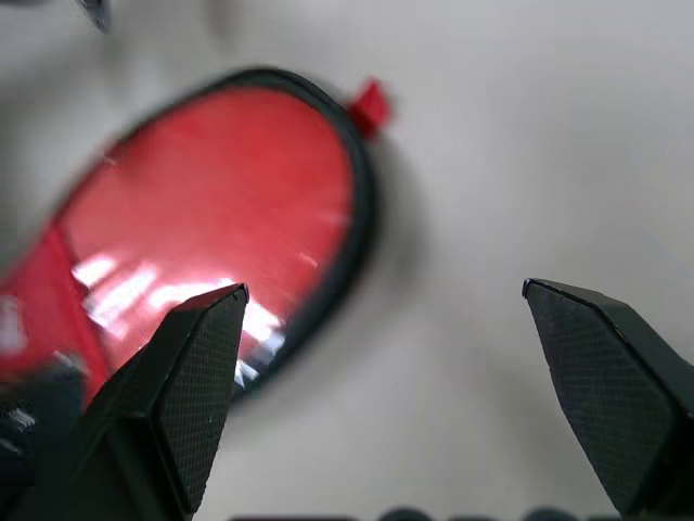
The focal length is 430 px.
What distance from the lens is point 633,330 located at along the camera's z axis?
0.233 feet

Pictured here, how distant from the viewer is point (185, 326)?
74 millimetres

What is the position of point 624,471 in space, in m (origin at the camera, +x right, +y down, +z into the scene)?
(0.046, 0.034, 0.069)

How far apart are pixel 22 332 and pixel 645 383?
10.15 inches

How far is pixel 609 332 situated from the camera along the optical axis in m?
0.072

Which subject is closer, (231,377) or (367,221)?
(231,377)

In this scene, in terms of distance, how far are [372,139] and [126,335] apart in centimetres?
14.7

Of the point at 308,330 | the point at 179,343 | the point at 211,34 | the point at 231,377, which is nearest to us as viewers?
the point at 179,343

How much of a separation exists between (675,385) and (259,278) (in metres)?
0.150

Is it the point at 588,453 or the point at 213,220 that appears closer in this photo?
the point at 588,453

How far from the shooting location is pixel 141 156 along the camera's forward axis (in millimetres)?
235

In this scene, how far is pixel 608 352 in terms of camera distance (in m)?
0.072

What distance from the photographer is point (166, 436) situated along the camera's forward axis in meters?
0.061

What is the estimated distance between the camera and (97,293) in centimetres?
21.1

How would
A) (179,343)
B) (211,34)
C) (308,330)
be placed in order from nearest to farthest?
(179,343) < (308,330) < (211,34)

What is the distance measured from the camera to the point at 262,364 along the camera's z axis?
6.52 inches

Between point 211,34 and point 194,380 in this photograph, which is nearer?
point 194,380

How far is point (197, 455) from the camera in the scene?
72 millimetres

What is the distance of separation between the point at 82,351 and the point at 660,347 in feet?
0.724

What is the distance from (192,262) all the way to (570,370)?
167 millimetres

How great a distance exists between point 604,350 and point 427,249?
0.105m

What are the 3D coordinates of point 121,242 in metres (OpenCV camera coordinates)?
(-0.113, -0.010, 0.219)

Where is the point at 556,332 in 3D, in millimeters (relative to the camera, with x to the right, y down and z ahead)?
(46, 15, 90)
